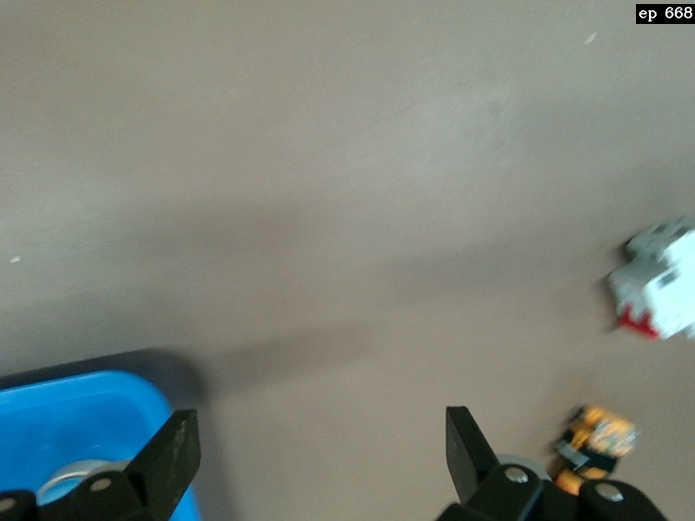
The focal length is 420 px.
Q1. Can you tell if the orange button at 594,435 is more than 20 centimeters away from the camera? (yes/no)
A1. Yes.

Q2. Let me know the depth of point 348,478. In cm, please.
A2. 31.7 centimeters.

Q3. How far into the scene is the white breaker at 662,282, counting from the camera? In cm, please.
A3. 27.9 centimeters.

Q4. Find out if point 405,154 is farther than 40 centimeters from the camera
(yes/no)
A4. No.

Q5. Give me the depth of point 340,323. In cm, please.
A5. 29.5 centimeters.

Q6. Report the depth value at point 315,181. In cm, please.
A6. 27.6 centimeters.

